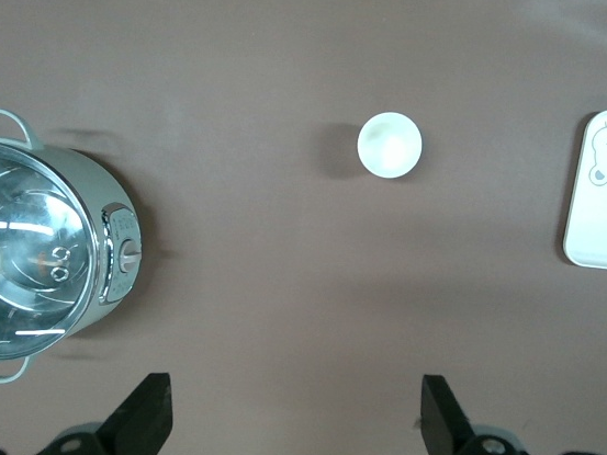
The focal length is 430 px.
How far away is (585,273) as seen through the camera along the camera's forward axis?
0.601 m

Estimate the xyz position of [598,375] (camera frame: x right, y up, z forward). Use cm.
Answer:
(44.7, -22.5, 61.4)

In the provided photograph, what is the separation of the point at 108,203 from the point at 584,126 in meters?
0.640

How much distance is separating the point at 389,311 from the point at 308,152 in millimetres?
254

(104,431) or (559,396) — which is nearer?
(104,431)

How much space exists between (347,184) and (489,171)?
20.1 cm

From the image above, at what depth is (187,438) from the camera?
2.073 feet

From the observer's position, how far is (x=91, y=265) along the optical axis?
47.8 centimetres

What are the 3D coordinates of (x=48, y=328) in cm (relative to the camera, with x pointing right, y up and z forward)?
(-30.4, -12.1, 51.7)

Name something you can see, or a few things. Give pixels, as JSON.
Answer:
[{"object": "glass lid", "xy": [33, 261]}]

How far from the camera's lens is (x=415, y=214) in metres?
0.597

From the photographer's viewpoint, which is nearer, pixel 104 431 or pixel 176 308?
pixel 104 431

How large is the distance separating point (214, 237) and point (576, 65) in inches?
21.98

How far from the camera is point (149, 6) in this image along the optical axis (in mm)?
575

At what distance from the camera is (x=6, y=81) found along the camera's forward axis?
0.588m

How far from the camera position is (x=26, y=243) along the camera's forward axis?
0.555 m

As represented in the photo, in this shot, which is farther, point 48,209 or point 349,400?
point 349,400

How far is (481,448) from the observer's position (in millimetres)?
103
